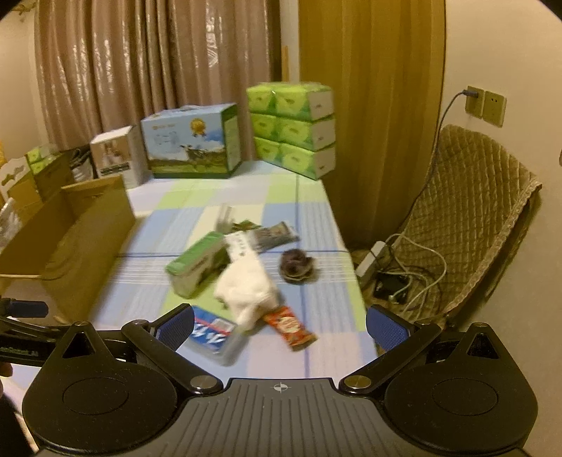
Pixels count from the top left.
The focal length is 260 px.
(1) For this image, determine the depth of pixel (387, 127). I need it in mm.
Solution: about 769 mm
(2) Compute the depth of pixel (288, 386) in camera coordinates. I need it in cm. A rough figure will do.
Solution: about 6 cm
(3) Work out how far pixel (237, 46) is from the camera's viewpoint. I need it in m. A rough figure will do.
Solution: about 1.22 m
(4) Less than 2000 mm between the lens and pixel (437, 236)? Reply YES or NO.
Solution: YES
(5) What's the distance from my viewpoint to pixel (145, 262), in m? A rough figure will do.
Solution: about 0.47 m
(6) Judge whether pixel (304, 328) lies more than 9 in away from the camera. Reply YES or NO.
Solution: YES
